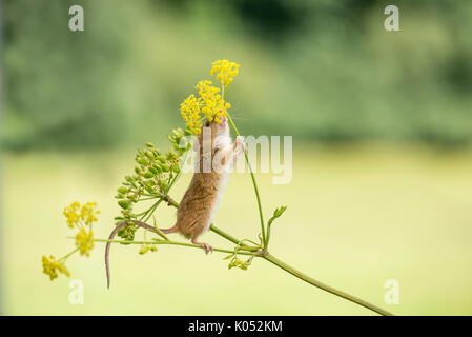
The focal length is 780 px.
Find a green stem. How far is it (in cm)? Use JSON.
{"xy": [292, 270], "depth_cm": 32.9}
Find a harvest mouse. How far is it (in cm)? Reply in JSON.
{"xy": [200, 184], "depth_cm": 38.3}
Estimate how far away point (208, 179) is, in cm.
38.4
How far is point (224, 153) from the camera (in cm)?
38.6
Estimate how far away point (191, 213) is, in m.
0.378
